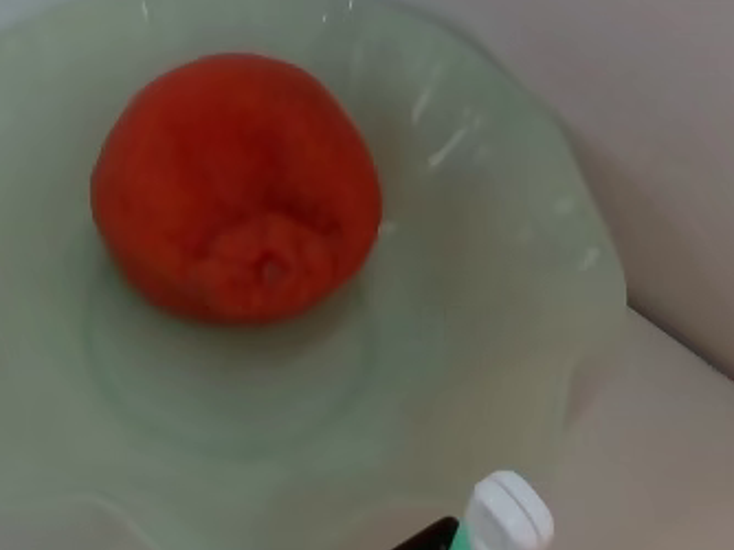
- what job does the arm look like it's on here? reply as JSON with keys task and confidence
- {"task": "picking up the orange fruit from the bowl or placing it there", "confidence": "medium"}
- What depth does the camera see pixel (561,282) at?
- About 42.9 cm.
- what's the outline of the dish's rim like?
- The rim is wavy, with scalloped curves around the edge.
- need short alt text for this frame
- A reddish-orange citrus fruit sits in a pale green dish with a wavy rim, seen from above.
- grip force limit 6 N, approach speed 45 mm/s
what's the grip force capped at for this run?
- 6 N
